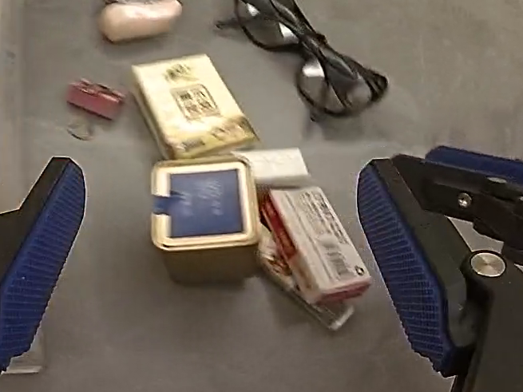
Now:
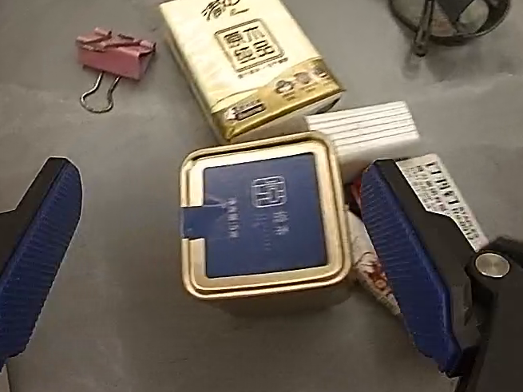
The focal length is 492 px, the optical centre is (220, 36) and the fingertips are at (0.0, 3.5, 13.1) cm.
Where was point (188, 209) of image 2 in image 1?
[156, 196]
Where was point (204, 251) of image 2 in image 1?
[167, 222]
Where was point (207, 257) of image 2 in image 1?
[169, 226]
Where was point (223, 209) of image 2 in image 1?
[180, 198]
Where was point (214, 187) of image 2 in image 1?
[175, 184]
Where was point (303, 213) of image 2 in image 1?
[230, 203]
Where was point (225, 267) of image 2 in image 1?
[181, 231]
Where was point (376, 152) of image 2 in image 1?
[280, 179]
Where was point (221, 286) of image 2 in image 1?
[178, 242]
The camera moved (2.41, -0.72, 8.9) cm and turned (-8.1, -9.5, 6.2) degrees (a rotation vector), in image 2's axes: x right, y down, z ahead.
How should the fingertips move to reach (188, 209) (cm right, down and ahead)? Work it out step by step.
In image 1: (156, 196)
Lens distortion: small
Corrected for the turn = (156, 196) rotated by (8.1, 9.5, -6.2) degrees = (252, 123)
Parallax in y = 123 - 209 = -86 px
Pixels from centre = 123 - 36 = 87 px
Depth = (focal length * move down - pixels from centre * move ahead) / parallax = (492 * (-0.72) - 87 * 8.9) / (-86) = (-354.24 - 774.3) / (-86) = -1128.54 / (-86) = 13.1 cm
Right of the camera: about -0.9 cm
Down from the camera: about 4.8 cm
Offset = (right, down, depth) - fingertips = (-0.9, 4.8, 13.1) - (0.0, 3.5, 13.1) = (-0.9, 1.3, 0.0) cm
Between the fingers? maybe
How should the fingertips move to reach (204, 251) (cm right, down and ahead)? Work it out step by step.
In image 1: (167, 222)
Lens distortion: significant, but it mostly cancels in the depth
Corrected for the turn = (167, 222) rotated by (8.1, 9.5, -6.2) degrees = (265, 146)
Parallax in y = 146 - 251 = -105 px
Pixels from centre = 146 - 36 = 110 px
Depth = (focal length * move down - pixels from centre * move ahead) / parallax = (492 * (-0.72) - 110 * 8.9) / (-105) = (-354.24 - 979) / (-105) = -1333.24 / (-105) = 12.7 cm
Right of the camera: about -0.4 cm
Down from the camera: about 6.0 cm
Offset = (right, down, depth) - fingertips = (-0.4, 6.0, 12.7) - (0.0, 3.5, 13.1) = (-0.4, 2.5, -0.4) cm
Between the fingers? no
